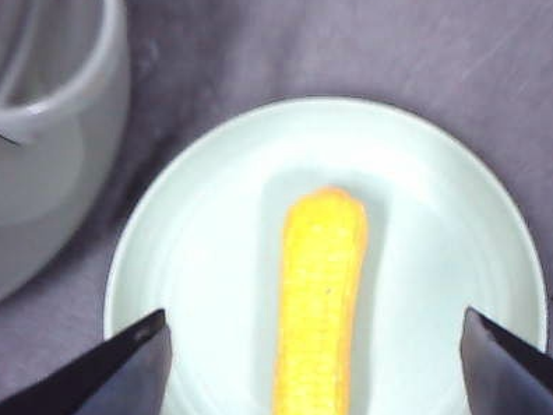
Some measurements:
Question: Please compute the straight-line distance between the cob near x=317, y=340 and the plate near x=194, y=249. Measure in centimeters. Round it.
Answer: ~9 cm.

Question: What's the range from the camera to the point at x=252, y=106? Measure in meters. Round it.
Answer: ~0.34 m.

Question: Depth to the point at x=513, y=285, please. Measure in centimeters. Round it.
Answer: ~29 cm.

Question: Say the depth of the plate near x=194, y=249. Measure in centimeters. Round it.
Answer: ~32 cm.

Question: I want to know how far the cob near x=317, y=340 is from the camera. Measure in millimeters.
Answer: ~270 mm.

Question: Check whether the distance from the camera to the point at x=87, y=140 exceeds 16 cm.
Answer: Yes.

